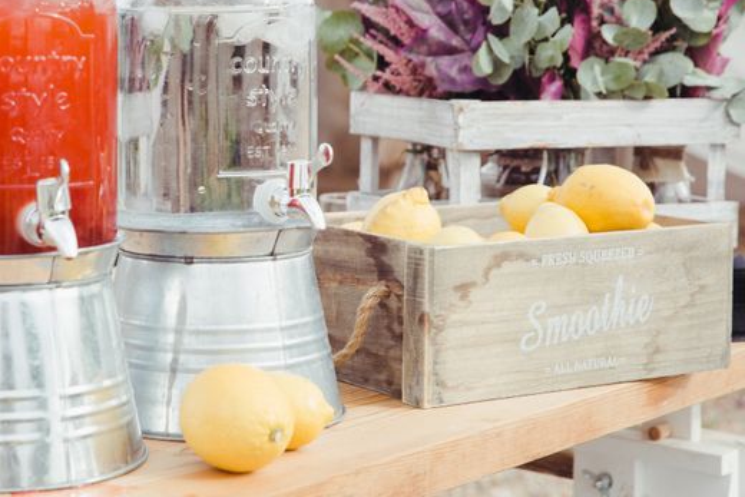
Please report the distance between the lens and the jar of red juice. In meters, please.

1.76

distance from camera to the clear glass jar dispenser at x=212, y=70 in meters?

1.96

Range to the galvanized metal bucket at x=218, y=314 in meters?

1.95

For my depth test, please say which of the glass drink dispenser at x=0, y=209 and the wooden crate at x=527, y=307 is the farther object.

wooden crate

